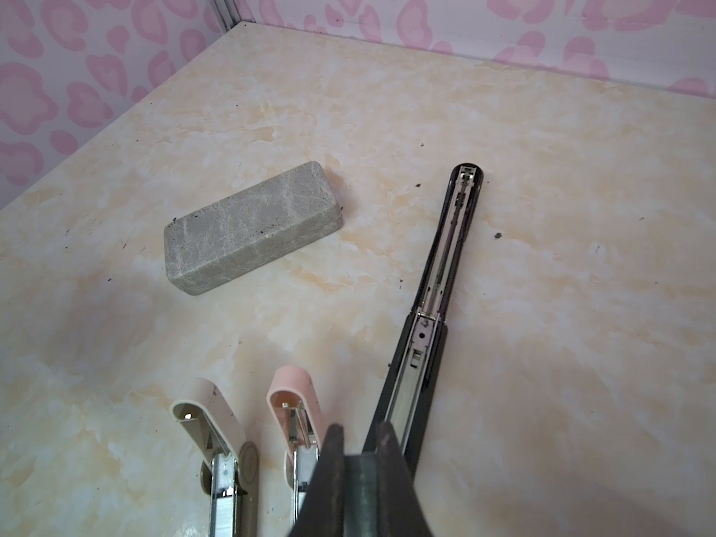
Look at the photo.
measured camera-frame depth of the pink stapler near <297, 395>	16.1 centimetres.
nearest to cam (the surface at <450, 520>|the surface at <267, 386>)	The surface at <450, 520>.
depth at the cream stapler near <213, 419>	17.0 centimetres.
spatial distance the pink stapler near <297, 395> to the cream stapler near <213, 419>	5.3 centimetres.
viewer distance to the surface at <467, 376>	21.3 centimetres.
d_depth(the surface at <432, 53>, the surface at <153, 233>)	8.1 centimetres.
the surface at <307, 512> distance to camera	6.1 centimetres.
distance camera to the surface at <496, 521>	17.4 centimetres.
